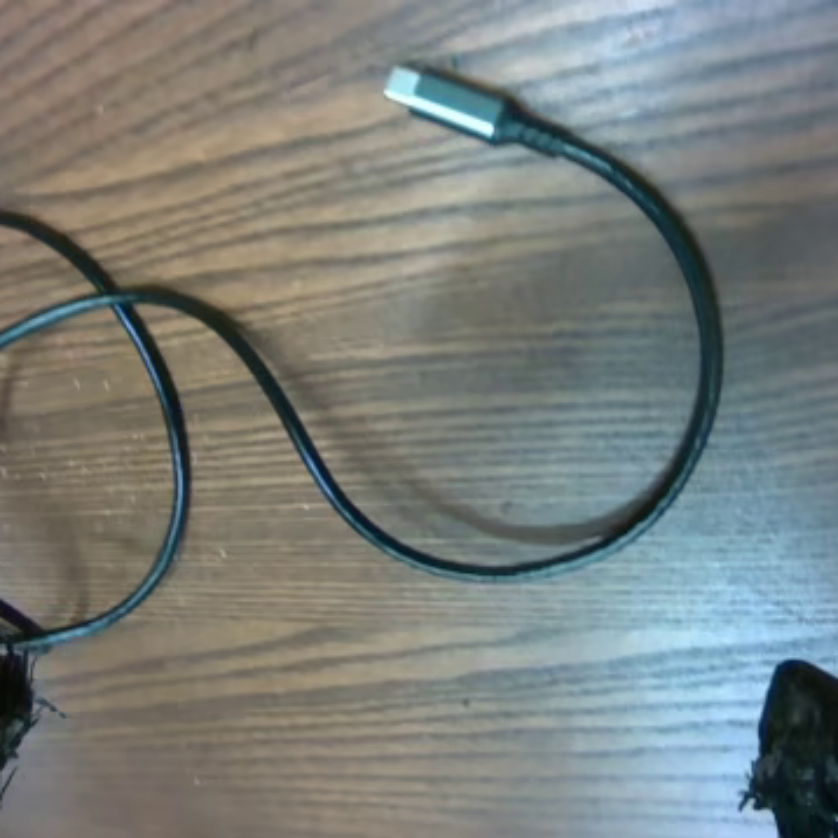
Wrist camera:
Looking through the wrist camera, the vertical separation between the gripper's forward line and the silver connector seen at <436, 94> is 6.6 cm up.
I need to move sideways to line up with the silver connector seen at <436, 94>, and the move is 0.9 cm right.
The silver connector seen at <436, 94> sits 17.5 cm from the camera.
